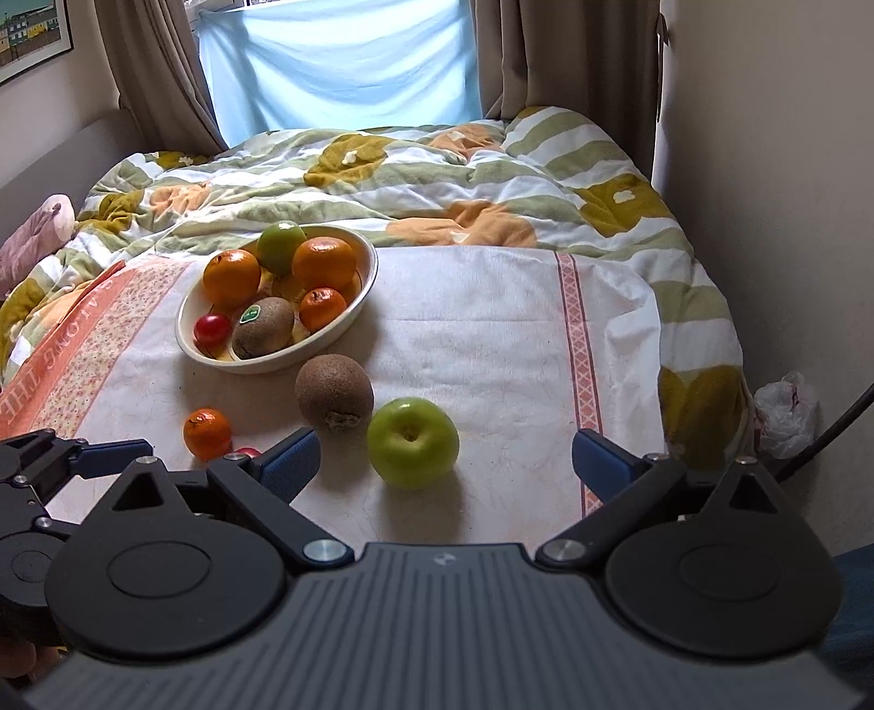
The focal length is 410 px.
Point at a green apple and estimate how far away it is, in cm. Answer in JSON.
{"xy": [412, 441], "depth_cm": 21.1}
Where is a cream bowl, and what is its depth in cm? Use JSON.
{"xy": [367, 276], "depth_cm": 33.5}
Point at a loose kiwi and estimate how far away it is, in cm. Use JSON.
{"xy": [334, 390], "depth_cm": 24.3}
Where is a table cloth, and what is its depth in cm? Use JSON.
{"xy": [491, 327], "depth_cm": 32.5}
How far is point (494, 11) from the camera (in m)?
0.904
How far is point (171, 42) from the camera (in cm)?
99.4
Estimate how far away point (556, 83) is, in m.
1.006
